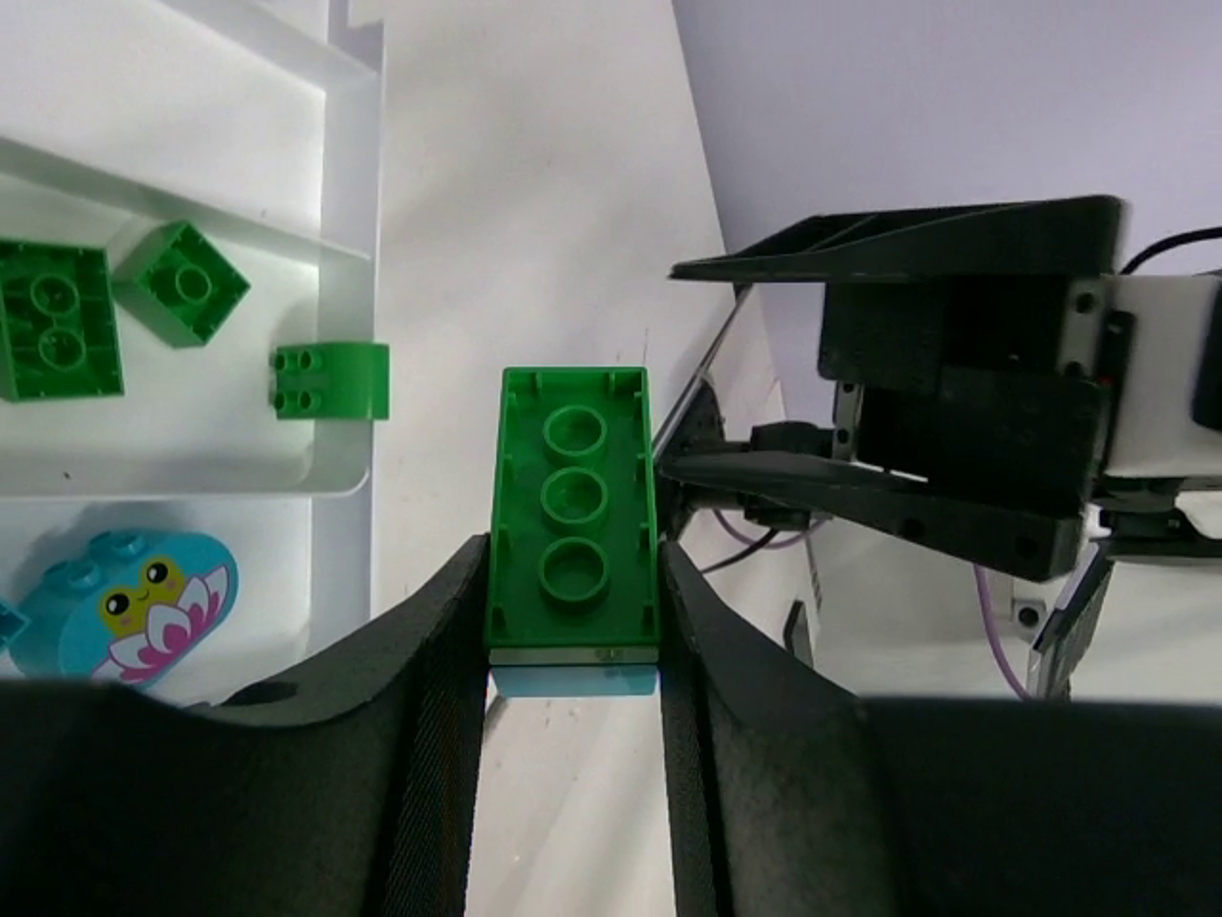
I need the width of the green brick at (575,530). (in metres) About 0.031 metres.
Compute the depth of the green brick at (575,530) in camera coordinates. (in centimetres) About 14.2 centimetres.
